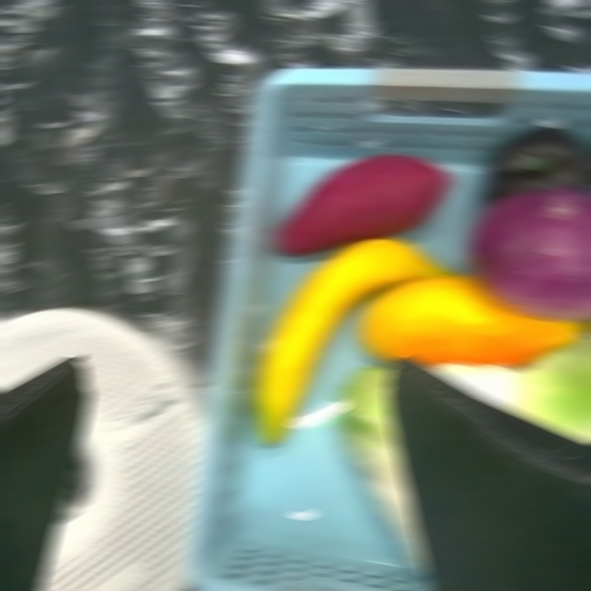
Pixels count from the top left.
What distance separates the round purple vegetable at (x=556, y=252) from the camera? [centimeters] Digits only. 24.2
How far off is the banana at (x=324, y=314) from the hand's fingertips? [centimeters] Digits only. 18.9
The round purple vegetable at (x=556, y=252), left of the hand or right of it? right
